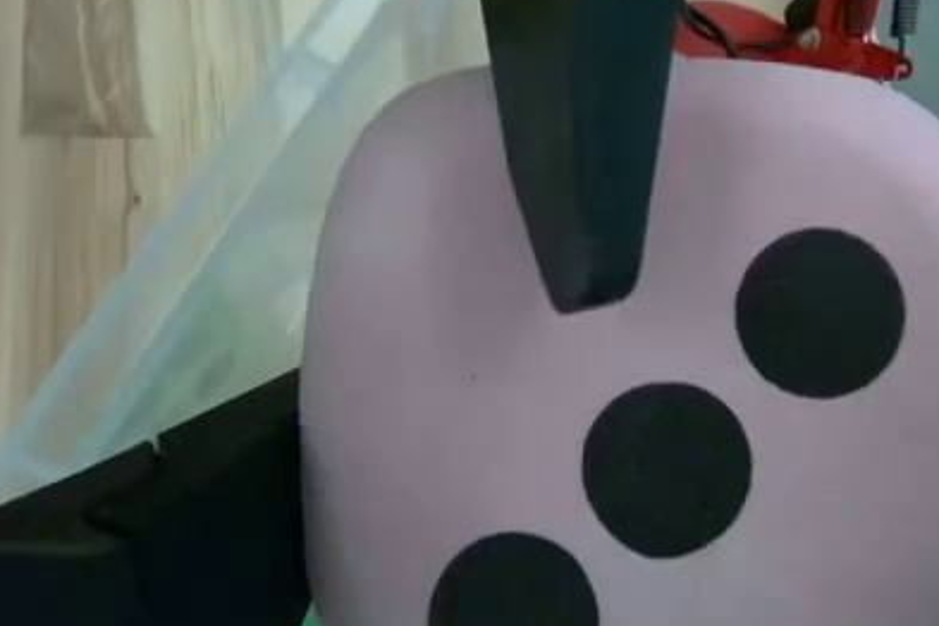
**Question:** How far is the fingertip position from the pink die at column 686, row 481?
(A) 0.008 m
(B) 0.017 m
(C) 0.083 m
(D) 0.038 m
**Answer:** D

